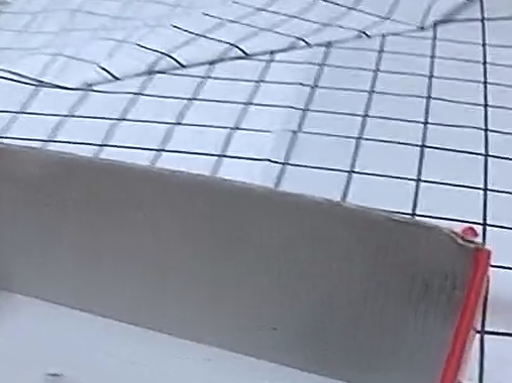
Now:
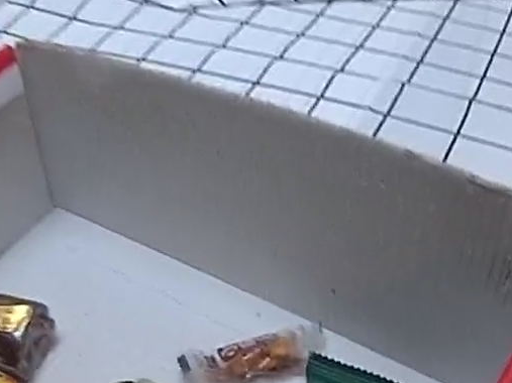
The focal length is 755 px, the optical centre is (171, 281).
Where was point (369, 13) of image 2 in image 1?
[251, 69]
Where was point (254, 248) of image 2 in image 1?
[198, 302]
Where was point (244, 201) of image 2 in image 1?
[185, 262]
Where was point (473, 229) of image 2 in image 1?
[392, 257]
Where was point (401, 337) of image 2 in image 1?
[339, 358]
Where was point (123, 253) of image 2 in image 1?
[74, 323]
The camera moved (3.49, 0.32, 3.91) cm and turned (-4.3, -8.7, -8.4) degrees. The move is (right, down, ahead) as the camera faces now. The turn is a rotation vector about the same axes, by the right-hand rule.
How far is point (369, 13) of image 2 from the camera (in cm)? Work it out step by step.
Match in image 1: (251, 69)
Lens distortion: too large to triangulate
Depth ≈ 56.1 cm
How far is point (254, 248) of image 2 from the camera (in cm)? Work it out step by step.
Match in image 1: (198, 302)
Lens distortion: small
With the camera's turn undone = (198, 302) rotated by (4.3, 8.7, 8.4) degrees = (315, 258)
Disparity in x = 315 - 254 = 61 px
Pixels from centre = 315 - 171 = 144 px
Depth = (focal length * move right - pixels from centre * move ahead) / disparity = (755 * 3.49 - 144 * 3.91) / 61 = (2634.95 - 563.04) / 61 = 2071.91 / 61 = 34.0 cm
